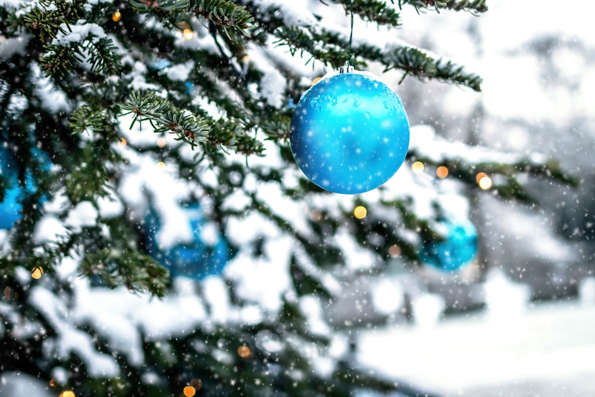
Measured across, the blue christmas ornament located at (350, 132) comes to 8 cm.
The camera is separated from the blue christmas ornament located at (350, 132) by 45 cm.
